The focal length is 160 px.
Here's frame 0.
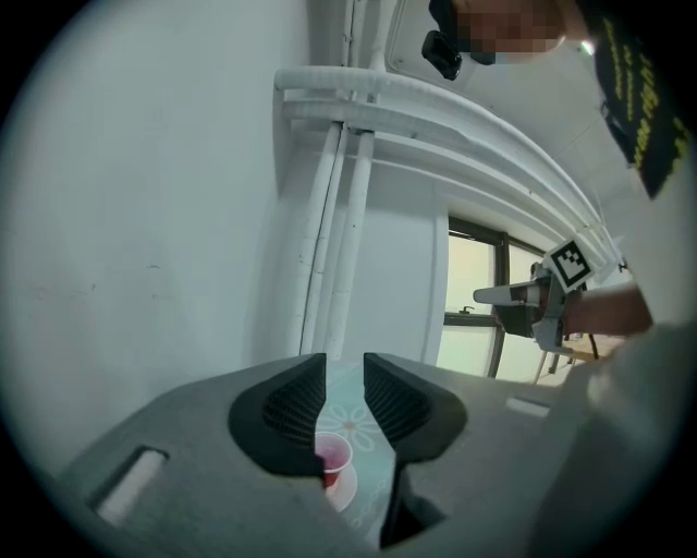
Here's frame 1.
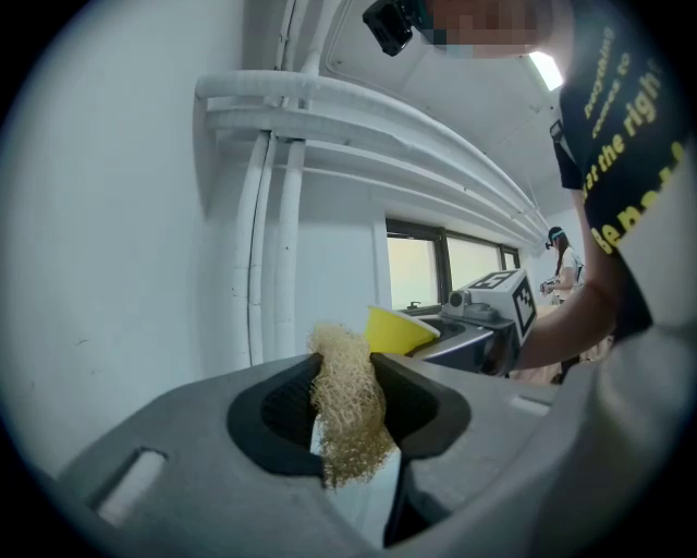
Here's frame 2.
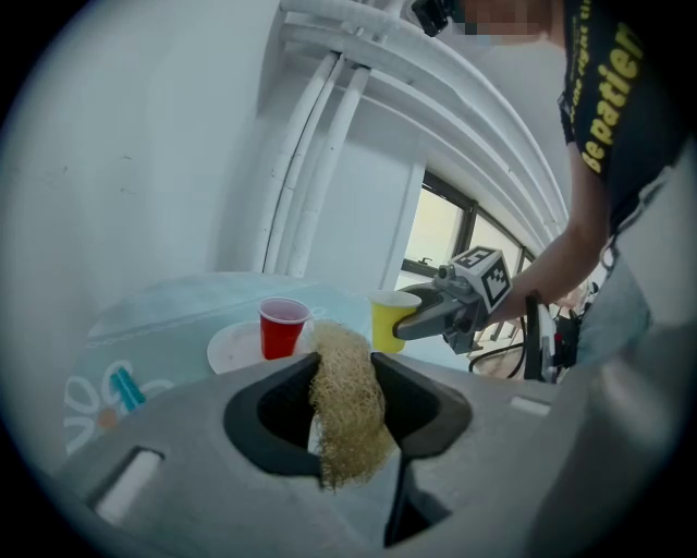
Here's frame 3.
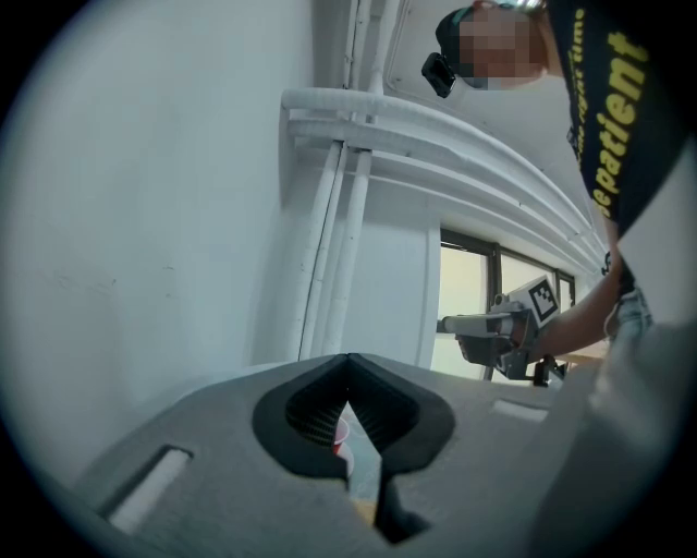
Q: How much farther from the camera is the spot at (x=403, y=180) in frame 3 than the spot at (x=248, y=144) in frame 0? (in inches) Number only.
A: 24.9
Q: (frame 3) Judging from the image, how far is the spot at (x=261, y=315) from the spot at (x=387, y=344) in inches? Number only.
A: 31.5
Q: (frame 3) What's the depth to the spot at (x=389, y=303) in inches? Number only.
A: 40.0
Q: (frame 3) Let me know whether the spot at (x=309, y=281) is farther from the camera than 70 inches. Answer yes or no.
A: no
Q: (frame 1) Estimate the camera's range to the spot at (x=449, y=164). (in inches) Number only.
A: 39.2
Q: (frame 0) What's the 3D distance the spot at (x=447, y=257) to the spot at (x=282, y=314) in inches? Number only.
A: 43.1
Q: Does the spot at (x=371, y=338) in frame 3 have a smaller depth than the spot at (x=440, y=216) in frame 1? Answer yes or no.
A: yes
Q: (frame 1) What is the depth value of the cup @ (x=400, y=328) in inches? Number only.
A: 4.5
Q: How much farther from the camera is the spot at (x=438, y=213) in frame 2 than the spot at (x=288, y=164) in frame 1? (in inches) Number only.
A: 28.5
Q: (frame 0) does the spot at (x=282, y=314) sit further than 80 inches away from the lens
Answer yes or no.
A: no
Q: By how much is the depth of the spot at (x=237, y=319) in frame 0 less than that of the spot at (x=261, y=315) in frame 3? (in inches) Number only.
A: 8.4
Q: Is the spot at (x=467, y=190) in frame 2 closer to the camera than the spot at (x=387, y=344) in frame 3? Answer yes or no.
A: no
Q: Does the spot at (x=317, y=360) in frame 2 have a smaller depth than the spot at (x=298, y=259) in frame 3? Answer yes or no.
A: yes
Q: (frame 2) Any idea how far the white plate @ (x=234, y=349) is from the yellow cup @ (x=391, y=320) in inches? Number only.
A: 9.0
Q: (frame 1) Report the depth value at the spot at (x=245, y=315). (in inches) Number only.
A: 23.4
